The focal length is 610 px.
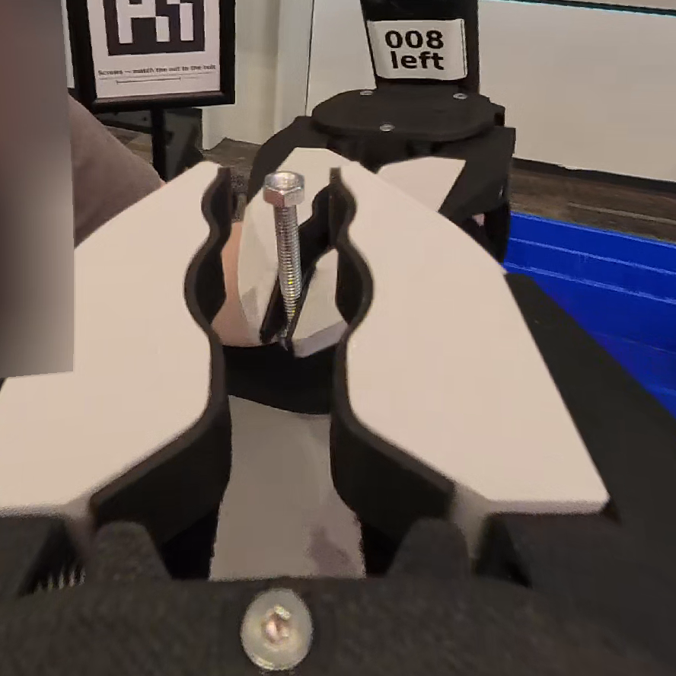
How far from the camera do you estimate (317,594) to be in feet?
0.193

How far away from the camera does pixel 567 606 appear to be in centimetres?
6.4

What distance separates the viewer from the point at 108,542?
64 mm

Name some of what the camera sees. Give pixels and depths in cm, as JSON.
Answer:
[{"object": "bolt", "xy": [288, 250], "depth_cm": 15.4}]

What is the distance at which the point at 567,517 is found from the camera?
71 millimetres

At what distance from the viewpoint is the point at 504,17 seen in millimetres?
2509

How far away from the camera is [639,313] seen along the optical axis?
23.30 inches

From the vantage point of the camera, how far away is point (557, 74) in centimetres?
261.1

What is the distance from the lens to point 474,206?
18.9 cm
